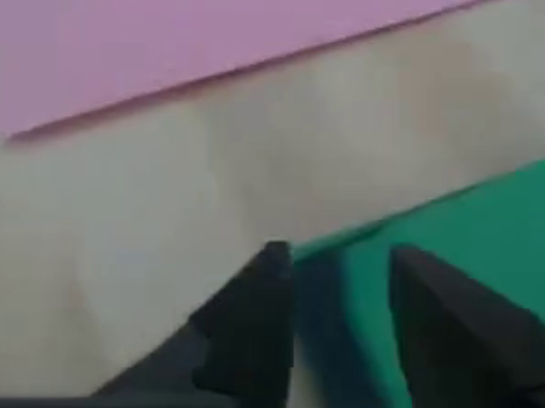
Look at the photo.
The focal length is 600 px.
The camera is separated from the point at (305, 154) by 16.6 cm.
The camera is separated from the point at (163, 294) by 15.3 cm.
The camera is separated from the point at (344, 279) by 15.2 cm.
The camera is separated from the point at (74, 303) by 15.1 cm.
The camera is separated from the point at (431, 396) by 8.5 cm.
